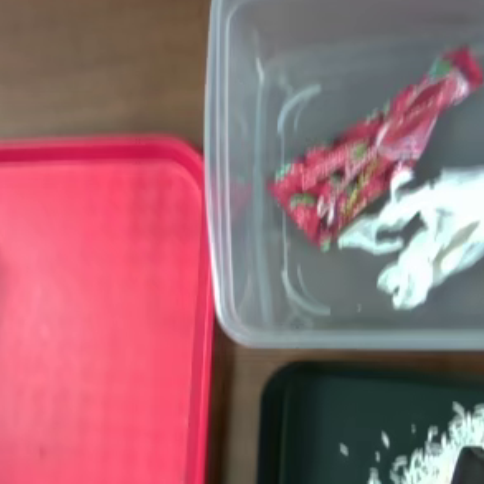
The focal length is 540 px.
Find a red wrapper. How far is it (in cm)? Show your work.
Position in the image: (336, 179)
Opposite edges: (293, 217), (470, 54)
Size in the image = sqrt((470 - 293)^2 + (217 - 54)^2) = 241 px
True size: about 13.4 cm
Distance = focal length * true size / size in the image = 540 * 13.4 / 241 = 30.0 cm
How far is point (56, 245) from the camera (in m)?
0.381
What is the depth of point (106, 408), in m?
0.358
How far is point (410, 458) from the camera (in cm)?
30.4
